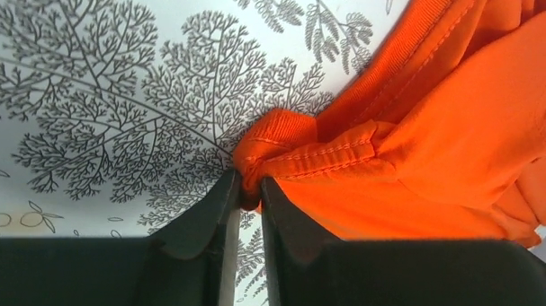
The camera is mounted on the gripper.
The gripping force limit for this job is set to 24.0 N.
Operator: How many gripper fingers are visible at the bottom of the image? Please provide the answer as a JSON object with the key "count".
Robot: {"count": 2}
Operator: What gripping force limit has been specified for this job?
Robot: The specified gripping force limit is 24.0 N.
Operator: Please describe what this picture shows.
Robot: A dark two-fingered gripper is positioned at a bunched piece of orange fabric lying on a white surface decorated with a dark branching plant pattern.
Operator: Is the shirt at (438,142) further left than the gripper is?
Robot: no
